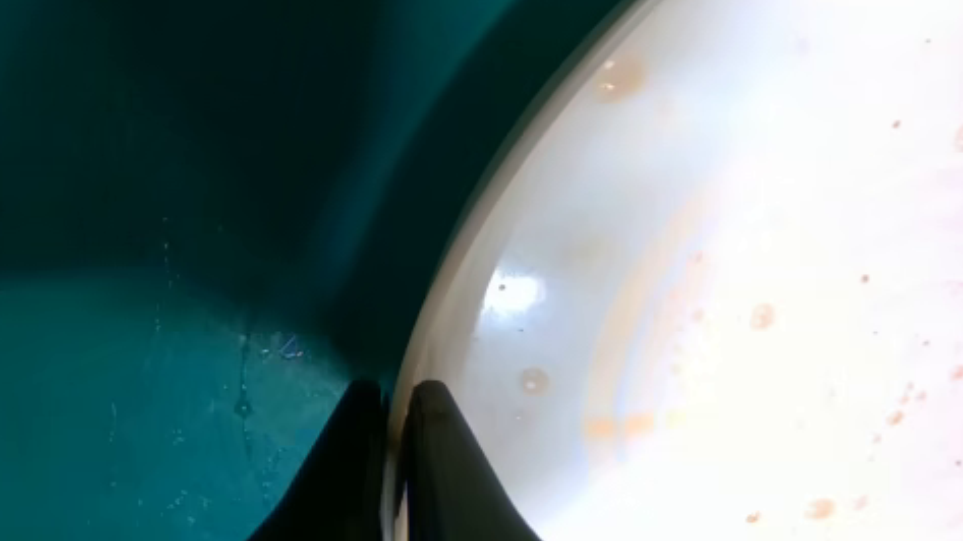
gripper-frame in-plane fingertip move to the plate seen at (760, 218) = 5.8 cm to the right, then 2.1 cm up
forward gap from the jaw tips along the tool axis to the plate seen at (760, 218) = 1.9 cm
